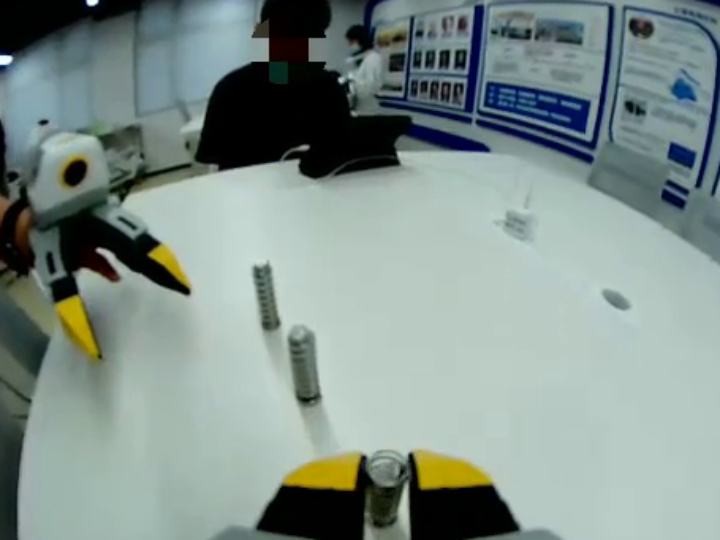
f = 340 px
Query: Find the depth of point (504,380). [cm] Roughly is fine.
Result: 21 centimeters.
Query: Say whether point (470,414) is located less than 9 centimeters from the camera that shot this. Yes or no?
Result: No
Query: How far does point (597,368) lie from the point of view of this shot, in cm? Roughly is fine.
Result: It's about 21 centimeters away.
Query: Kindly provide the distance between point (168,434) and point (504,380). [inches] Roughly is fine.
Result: The distance is about 9 inches.
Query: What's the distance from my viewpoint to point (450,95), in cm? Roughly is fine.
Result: I'd say 278 centimeters.
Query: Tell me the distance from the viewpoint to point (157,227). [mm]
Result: Depth: 440 millimeters.
